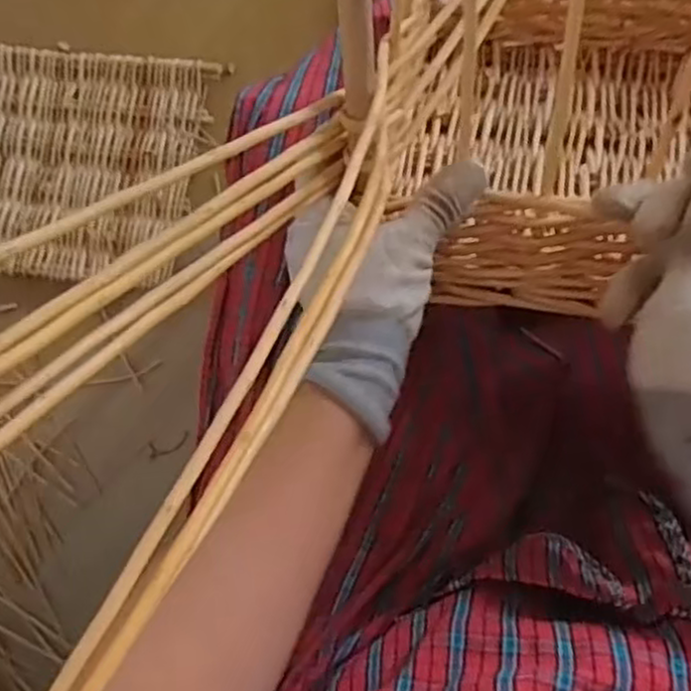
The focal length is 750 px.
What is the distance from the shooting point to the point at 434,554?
0.45 metres

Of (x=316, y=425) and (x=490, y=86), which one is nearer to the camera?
(x=316, y=425)

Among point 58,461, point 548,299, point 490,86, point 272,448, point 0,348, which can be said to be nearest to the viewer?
point 0,348

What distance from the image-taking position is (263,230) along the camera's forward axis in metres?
0.35

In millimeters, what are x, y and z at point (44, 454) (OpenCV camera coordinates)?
(-350, 126, 844)

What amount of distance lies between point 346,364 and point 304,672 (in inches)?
6.81

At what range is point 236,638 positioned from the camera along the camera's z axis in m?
0.34

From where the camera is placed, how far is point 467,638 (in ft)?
1.24

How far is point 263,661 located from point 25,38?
819 millimetres

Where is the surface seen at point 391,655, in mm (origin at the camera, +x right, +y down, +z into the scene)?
(23, 159, 387)

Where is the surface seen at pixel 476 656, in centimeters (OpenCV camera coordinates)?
(6.3, 15.2, 37.3)

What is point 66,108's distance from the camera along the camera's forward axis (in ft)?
2.82

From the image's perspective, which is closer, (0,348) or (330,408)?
(0,348)

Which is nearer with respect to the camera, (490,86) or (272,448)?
(272,448)

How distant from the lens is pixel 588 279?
17.54 inches

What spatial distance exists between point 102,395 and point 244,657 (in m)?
0.57

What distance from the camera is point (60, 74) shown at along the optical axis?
2.805 ft

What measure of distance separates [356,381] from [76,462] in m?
0.58

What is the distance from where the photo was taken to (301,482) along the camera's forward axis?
14.20 inches

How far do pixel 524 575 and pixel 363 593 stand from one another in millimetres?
91

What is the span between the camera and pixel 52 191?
0.85m

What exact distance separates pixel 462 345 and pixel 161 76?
1.740ft

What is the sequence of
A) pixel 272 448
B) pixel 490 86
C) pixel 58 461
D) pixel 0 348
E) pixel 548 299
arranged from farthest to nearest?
pixel 58 461, pixel 490 86, pixel 548 299, pixel 272 448, pixel 0 348
